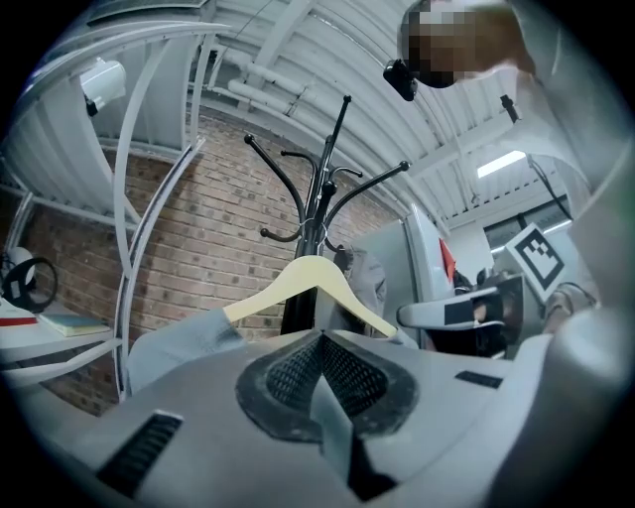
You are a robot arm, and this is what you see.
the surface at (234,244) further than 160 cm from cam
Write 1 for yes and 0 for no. 0
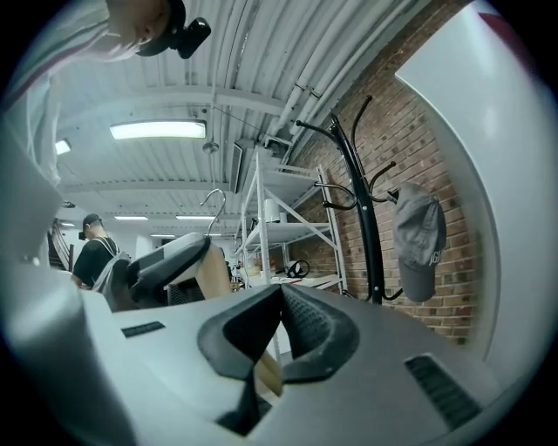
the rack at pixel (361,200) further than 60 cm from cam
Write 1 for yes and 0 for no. 0
